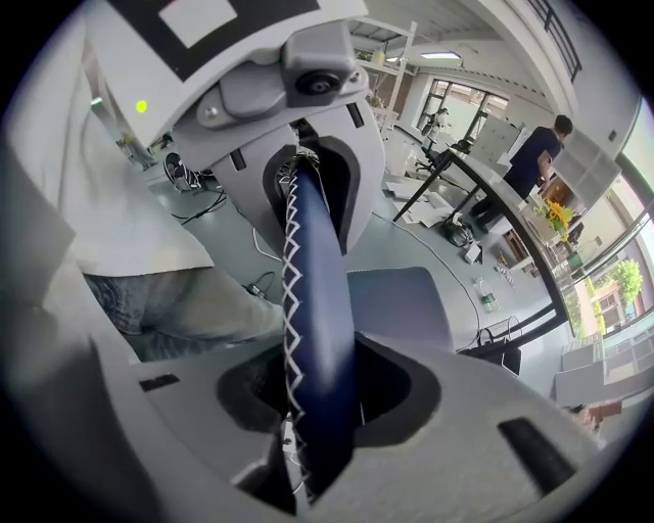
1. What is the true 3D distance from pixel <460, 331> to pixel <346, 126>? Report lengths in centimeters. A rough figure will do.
Around 139 cm.
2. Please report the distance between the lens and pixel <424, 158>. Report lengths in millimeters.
Around 3085 mm.
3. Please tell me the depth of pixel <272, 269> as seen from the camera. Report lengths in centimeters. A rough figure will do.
Around 96 cm.
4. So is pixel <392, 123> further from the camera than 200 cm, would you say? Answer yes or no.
Yes.
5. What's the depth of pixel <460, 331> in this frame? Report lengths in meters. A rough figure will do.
Around 0.86 m.
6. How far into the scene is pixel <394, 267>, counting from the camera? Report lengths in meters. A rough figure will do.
Around 1.07 m.
